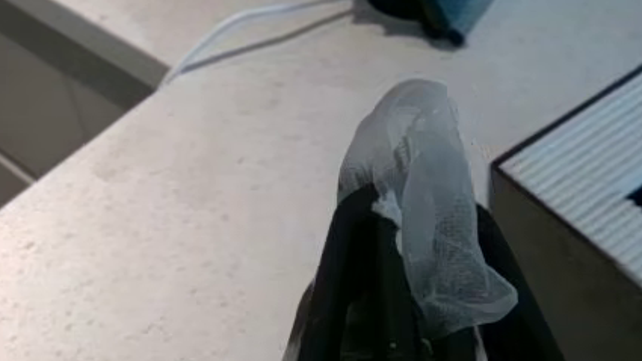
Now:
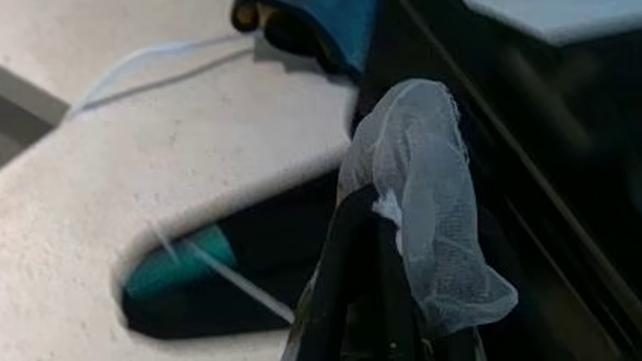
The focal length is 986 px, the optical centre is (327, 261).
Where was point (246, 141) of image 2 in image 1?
[348, 105]
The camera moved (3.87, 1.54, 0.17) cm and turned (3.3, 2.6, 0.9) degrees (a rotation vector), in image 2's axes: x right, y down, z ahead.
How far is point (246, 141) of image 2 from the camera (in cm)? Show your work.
Same point in image 1: (348, 105)
Lens distortion: small
Without the rotation = (348, 105) rotated by (-3.3, -2.6, -0.9) degrees = (301, 163)
Parallax in x = 301 - 246 = 55 px
Pixels from centre = 301 - 327 = -26 px
Depth = (focal length · move right - pixels from centre · move ahead) / parallax = (986 · 3.87 - (-26) · 0.17) / 55 = (3815.82 - (-4.42)) / 55 = 3820.24 / 55 = 69.5 cm
